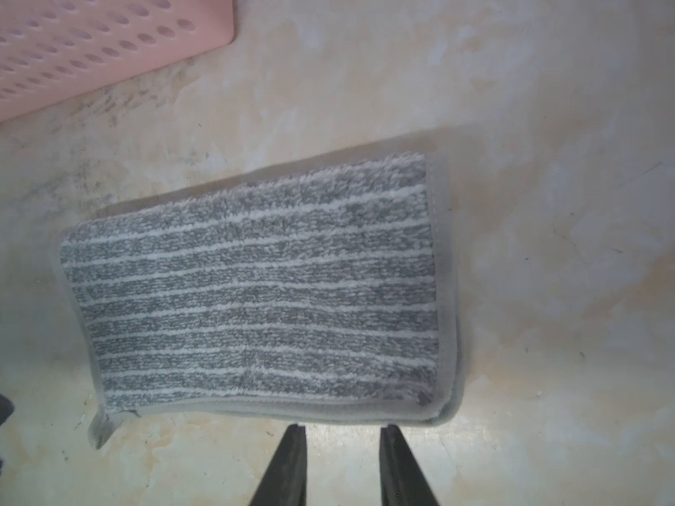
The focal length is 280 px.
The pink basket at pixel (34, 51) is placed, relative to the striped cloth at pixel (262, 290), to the left in this shot.
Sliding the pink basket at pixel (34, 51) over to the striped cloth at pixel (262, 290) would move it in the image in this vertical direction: down.
